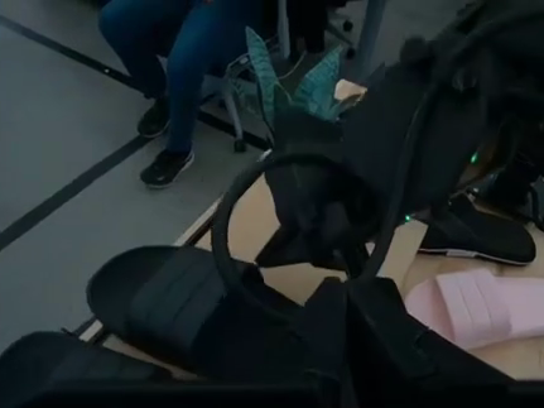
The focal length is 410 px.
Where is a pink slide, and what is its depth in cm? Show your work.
Position in the image: (482, 308)
Edge pixels: (486, 270), (497, 341)
Size in the image = sqrt((497 - 486)**2 + (341 - 270)**2) = 72 px
Real size ~ 9.0 cm
Depth = focal length * real size / size in the image = 410 * 9.0 / 72 = 51.2 cm
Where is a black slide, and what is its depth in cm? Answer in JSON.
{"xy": [47, 360], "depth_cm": 28.2}
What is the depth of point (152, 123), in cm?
189.2
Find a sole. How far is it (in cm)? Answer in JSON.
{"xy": [453, 253], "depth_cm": 61.9}
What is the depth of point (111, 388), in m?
0.035
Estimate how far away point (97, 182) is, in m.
1.692
